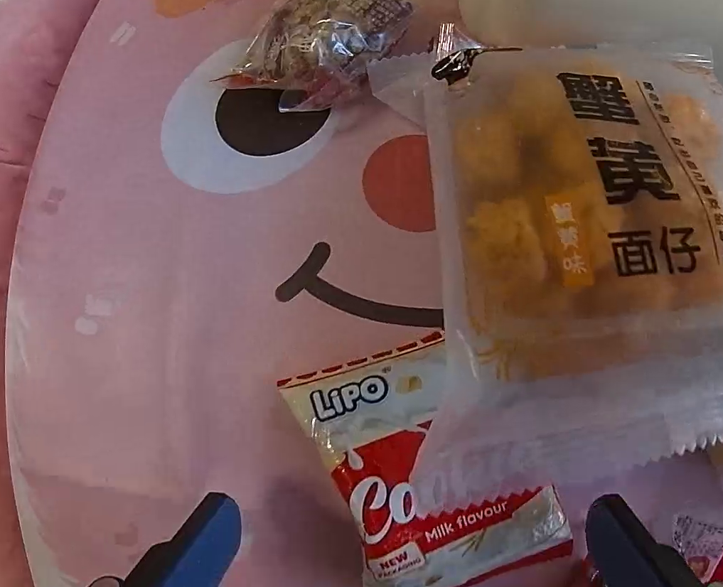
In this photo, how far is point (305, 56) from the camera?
0.145 m

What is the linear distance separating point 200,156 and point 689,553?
233mm

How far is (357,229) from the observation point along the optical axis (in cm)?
13.5

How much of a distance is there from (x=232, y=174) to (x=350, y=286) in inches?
2.26

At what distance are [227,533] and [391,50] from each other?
0.164m

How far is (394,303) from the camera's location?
5.14 inches

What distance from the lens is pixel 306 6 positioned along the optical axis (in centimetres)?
14.8

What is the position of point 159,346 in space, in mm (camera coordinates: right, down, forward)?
(-68, 15, 136)

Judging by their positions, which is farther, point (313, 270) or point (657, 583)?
point (313, 270)

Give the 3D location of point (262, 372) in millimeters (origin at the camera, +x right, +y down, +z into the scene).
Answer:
(-31, 24, 132)

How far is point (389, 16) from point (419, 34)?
0.014 meters

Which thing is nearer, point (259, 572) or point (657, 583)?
point (657, 583)

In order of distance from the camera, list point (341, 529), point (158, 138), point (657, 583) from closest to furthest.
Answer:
1. point (657, 583)
2. point (341, 529)
3. point (158, 138)

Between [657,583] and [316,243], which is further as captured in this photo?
[316,243]

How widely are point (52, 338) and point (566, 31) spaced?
0.222m

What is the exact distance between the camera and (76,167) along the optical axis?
152mm

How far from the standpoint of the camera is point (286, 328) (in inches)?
5.22

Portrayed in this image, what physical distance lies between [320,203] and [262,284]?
31 millimetres

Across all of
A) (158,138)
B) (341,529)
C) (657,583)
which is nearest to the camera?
(657,583)

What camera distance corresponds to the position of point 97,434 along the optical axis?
13.5 centimetres

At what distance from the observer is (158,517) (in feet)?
0.422

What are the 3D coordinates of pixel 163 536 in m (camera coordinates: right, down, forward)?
(-0.074, 0.082, 0.128)

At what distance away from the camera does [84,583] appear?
5.03 inches
